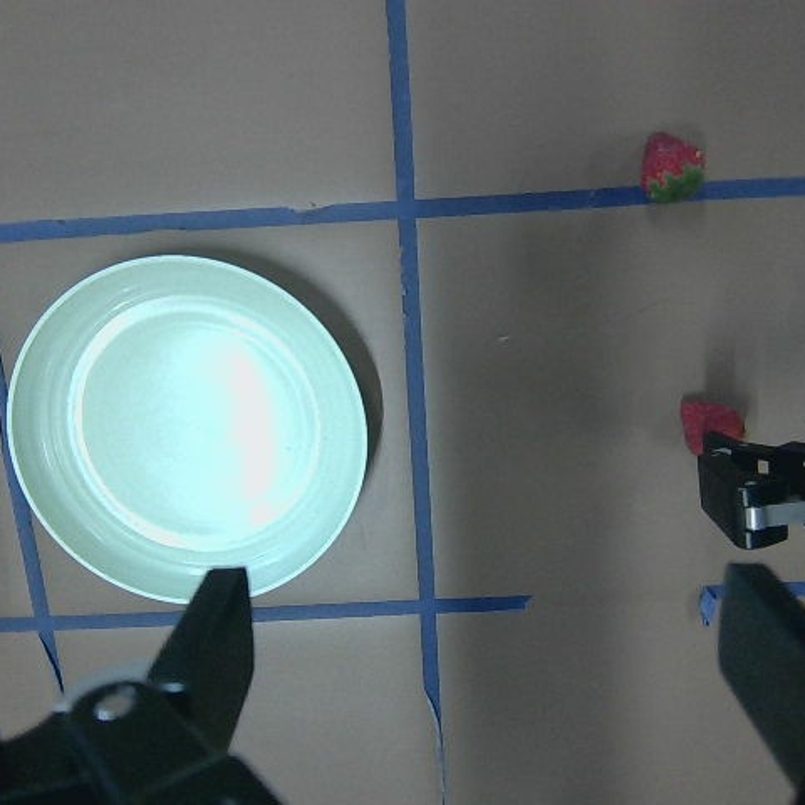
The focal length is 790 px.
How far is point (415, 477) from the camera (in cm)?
46.0
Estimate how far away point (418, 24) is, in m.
0.399
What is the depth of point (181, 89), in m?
0.408
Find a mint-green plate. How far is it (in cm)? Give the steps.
Position in the image: (188, 415)
Opposite edges: (9, 446), (362, 407)
Span in pixels = √((362 - 9)² + (446 - 407)²) = 355 px
Physical span ≈ 19.6 cm
Distance = focal length × physical span / span in pixels = 790 × 19.6 / 355 = 43.6 cm
